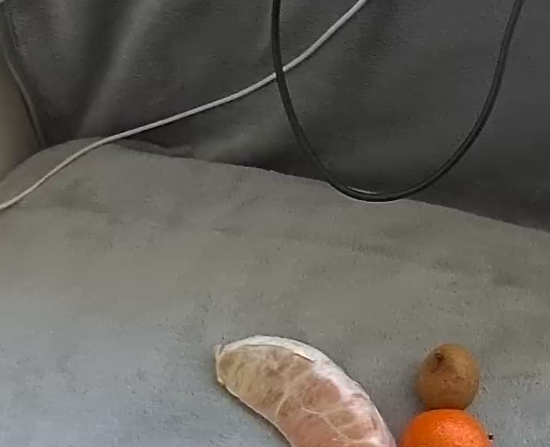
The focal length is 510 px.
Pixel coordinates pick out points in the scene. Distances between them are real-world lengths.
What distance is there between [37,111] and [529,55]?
0.966ft

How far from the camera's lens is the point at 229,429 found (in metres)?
0.201

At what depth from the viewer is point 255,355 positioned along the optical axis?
205mm

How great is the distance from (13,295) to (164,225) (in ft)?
0.292

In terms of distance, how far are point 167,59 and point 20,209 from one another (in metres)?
0.117

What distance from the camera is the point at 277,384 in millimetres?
199

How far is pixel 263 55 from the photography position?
0.851 feet

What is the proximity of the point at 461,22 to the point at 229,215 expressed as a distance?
0.147 metres

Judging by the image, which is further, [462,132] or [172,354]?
[462,132]

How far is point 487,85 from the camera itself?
233mm

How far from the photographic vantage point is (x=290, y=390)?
0.197 metres

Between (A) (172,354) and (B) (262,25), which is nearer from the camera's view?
(A) (172,354)

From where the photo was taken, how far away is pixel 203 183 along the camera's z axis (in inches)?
11.05

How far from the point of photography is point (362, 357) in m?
0.219

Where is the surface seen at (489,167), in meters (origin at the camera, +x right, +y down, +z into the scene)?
(0.118, -0.035, 0.271)

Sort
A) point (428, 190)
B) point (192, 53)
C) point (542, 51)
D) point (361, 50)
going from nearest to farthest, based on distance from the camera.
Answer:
point (542, 51) < point (361, 50) < point (192, 53) < point (428, 190)

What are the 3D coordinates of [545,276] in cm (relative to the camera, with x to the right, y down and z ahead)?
(14.2, 2.5, 24.4)

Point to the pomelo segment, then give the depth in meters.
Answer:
(327, 439), 0.185 meters
